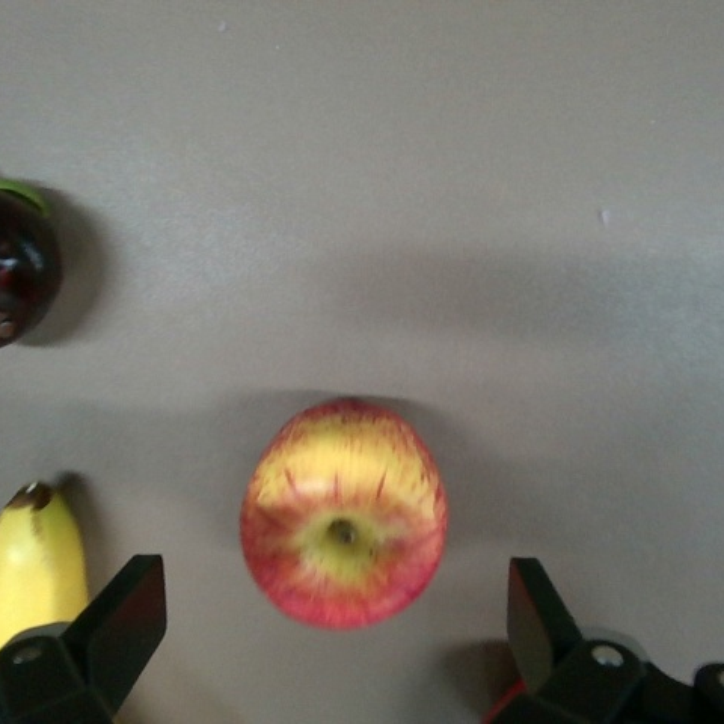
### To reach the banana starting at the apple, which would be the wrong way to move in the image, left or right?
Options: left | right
right

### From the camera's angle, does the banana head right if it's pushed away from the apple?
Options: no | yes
no

